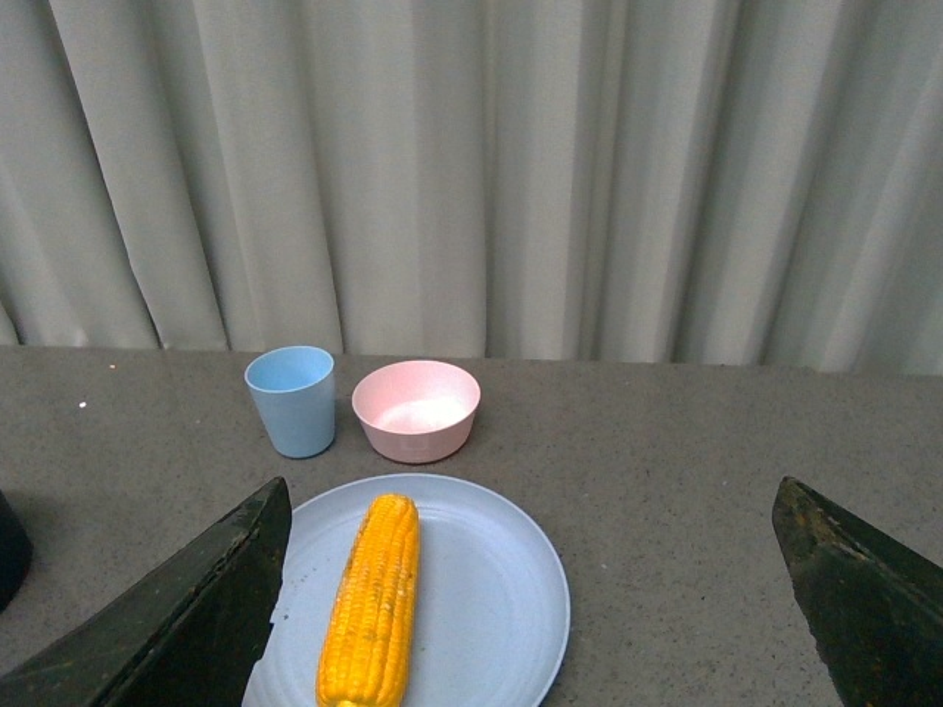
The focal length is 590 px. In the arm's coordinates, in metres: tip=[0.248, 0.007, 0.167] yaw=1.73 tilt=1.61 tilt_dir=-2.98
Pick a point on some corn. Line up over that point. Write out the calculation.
Corn: pixel (372, 597)
Spot straight below the gripper: below the image
Error right in the image ≈ -0.075 m
Error up in the image ≈ 0.164 m
Image right, in the arm's axes = (cos(yaw), sin(yaw)) = (cos(1.73), sin(1.73)) = (-0.159, 0.987)
Image up, in the arm's axes = (-sin(yaw), cos(yaw)) = (-0.987, -0.159)
Move = error right * image right + error up * image up = -0.075 * (-0.159, 0.987) + 0.164 * (-0.987, -0.159) = (-0.150, -0.100) m
Target = tip + move = (0.248, 0.007) + (-0.150, -0.100) = (0.098, -0.093) m
Length of the move = sqrt((-0.150)^2 + (-0.100)^2) = 0.180 m
Lined up before moving (within 0.02 m)? 0.180 >= 0.02, so no
